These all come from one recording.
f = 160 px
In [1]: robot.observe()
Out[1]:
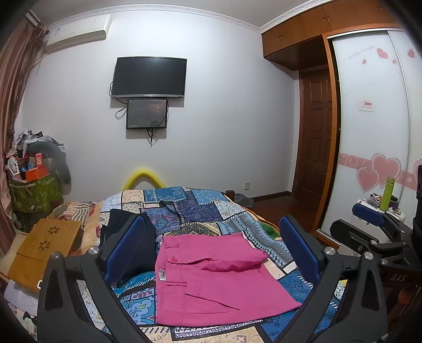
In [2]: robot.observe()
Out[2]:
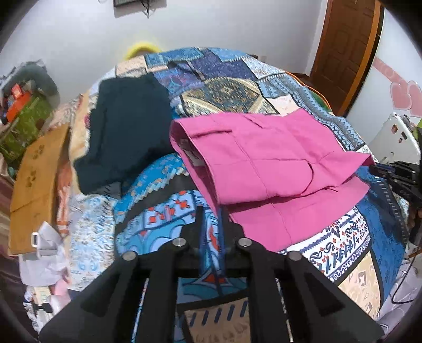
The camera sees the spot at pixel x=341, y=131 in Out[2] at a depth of 31 cm.
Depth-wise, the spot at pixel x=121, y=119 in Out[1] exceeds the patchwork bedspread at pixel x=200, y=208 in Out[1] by 52 cm.
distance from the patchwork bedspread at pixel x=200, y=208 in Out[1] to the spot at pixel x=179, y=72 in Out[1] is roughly 134 cm
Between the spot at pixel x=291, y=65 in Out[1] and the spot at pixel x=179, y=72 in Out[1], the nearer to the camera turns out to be the spot at pixel x=179, y=72 in Out[1].
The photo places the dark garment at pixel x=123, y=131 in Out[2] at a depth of 30 cm.
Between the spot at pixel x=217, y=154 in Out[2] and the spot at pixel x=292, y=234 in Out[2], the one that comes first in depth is the spot at pixel x=292, y=234 in Out[2].
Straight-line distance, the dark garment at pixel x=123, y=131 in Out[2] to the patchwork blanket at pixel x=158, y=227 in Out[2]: 24 cm.
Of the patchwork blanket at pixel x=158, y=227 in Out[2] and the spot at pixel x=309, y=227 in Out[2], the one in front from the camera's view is the spot at pixel x=309, y=227 in Out[2].
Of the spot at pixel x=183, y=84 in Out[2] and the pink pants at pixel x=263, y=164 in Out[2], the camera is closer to the pink pants at pixel x=263, y=164 in Out[2].
